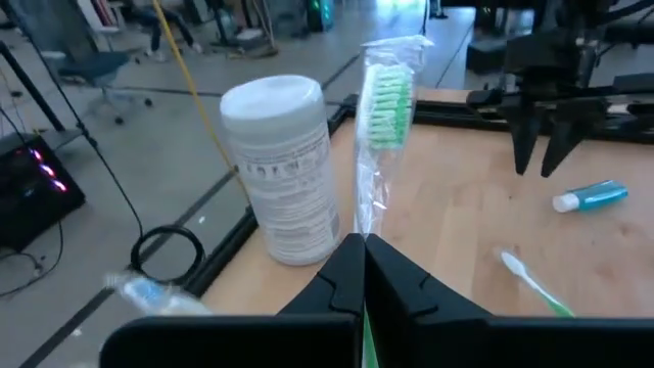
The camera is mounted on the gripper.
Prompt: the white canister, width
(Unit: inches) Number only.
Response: 3.7

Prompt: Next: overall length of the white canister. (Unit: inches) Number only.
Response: 8.7

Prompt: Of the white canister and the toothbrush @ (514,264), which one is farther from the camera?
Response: toothbrush

